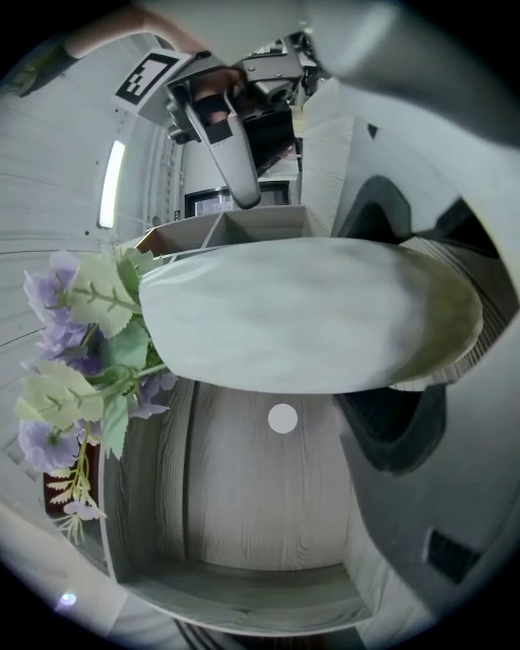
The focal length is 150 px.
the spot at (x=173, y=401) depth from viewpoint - 25.1 centimetres
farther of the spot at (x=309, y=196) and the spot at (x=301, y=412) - The spot at (x=309, y=196)
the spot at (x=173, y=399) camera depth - 25.3 centimetres
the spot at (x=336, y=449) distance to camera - 19.7 centimetres
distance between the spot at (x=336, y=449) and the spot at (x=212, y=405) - 23.2 centimetres
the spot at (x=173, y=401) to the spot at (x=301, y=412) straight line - 23.7 centimetres
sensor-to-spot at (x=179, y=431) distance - 22.3 centimetres
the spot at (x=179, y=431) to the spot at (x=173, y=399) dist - 6.0 centimetres
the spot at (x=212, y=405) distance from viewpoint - 25.7 centimetres
